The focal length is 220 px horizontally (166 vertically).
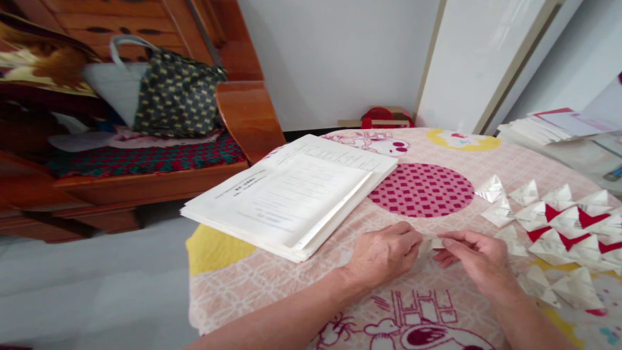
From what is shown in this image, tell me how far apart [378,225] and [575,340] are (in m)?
0.336

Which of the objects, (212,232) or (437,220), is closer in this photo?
(437,220)

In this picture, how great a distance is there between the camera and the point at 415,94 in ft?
4.170

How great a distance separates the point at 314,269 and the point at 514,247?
0.332 m

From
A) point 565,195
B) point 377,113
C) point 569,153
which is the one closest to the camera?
point 565,195

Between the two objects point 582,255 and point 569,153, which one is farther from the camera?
point 569,153

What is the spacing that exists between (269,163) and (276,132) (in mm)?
315

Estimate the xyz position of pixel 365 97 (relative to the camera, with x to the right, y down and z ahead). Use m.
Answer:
(0.321, -0.570, 1.342)

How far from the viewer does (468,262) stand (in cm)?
20.9

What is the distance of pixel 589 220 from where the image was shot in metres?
0.288

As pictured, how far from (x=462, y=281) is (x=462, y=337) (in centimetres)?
9.1

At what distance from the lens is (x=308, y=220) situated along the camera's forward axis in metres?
0.374

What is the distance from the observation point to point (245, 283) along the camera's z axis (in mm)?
317

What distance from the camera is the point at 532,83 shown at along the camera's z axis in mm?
985

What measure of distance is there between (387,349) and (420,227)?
233 millimetres

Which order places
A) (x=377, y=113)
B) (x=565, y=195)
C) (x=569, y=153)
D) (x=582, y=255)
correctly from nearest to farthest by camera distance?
(x=582, y=255), (x=565, y=195), (x=569, y=153), (x=377, y=113)

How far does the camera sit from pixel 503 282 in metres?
0.174

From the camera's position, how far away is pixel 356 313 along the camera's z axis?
24.5cm

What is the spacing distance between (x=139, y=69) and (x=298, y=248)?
1.025 metres

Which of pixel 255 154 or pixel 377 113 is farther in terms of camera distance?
pixel 377 113

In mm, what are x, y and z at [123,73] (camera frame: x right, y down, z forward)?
(-548, -401, 1025)

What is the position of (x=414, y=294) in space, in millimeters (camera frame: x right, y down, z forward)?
(137, 218, 247)

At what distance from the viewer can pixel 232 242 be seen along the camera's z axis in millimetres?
387
